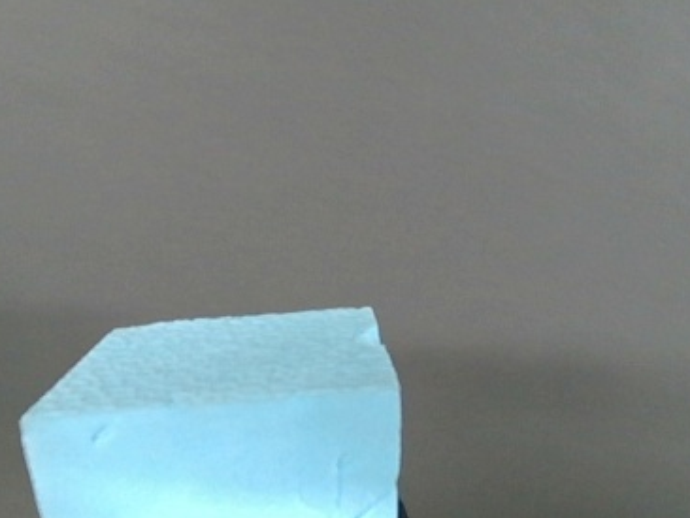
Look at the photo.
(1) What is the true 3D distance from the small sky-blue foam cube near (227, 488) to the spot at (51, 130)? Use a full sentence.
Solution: The distance separating the small sky-blue foam cube near (227, 488) and the spot at (51, 130) is roughly 271 millimetres.
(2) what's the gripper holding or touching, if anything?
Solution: possibly the light blue foam-like block, hard to tell
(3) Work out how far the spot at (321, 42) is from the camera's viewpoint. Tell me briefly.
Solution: The spot at (321, 42) sits 339 millimetres from the camera.
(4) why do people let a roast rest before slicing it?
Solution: resting helps the meat hold on to more of its juices when it's cut.
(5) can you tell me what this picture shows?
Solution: a light blue, foam-like block with a few nicks sits at the bottom of the view, in front of a plain grey-brown surface with soft shadows.
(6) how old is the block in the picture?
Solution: i can't tell how old it is from a photo.
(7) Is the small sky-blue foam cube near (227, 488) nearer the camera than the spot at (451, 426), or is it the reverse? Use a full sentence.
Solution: Of the small sky-blue foam cube near (227, 488) and the spot at (451, 426), the camera is closer to the small sky-blue foam cube near (227, 488).
